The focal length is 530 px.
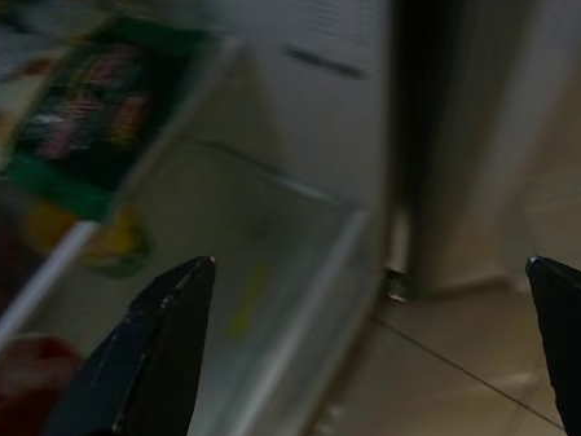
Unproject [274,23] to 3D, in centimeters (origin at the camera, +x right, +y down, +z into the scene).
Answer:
(-1.1, -15.2, 41.6)

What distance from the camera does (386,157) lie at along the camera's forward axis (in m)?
0.512

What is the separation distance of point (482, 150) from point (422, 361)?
494 millimetres

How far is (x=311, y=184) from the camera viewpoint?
2.104 ft

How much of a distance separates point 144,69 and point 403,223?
1.096 feet

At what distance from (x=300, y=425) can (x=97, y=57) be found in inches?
22.59

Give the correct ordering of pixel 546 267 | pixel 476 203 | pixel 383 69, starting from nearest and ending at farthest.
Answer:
pixel 546 267 < pixel 383 69 < pixel 476 203

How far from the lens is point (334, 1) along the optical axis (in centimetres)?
36.3

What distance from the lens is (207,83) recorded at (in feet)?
1.527

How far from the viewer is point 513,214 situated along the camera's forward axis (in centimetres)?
55.2

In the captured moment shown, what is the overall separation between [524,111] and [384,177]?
18.3cm

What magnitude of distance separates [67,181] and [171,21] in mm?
168

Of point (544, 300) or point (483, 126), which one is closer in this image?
point (544, 300)

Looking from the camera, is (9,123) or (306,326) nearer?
(9,123)

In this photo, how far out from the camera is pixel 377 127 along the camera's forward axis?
475mm

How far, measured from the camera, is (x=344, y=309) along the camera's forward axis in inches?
31.31

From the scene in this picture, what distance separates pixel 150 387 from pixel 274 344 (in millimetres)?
520

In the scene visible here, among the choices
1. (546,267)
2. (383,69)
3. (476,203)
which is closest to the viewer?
(546,267)

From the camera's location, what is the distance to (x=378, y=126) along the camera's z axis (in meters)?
0.472

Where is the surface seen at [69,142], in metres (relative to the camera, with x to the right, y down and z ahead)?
(-0.168, -0.058, 0.421)

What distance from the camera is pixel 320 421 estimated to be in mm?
835

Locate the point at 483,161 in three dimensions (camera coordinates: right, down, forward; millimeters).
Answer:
(172, -51, 454)
